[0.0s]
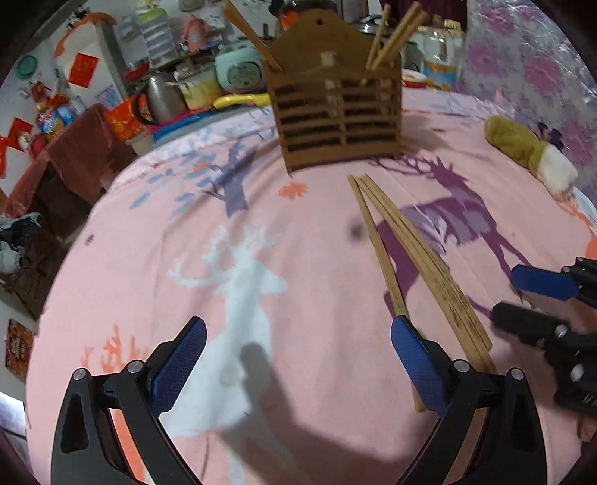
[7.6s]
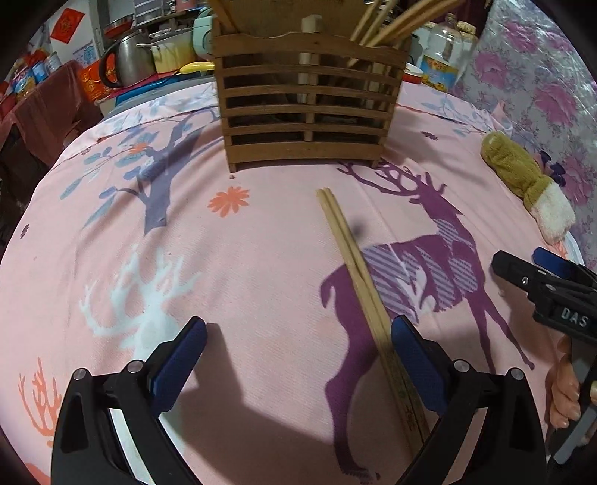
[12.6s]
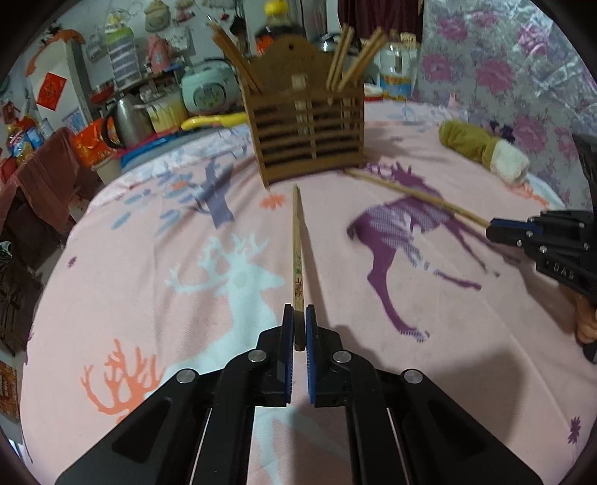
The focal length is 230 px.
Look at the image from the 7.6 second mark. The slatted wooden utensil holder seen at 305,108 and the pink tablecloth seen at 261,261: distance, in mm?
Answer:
They're about 119 mm apart.
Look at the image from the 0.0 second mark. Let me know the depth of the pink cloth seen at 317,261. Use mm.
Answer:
Estimated at 164 mm.
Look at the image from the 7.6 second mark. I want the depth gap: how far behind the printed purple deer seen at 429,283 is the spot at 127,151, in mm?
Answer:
Estimated 71 mm.
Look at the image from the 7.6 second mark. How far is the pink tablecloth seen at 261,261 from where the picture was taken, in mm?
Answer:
About 135 mm.
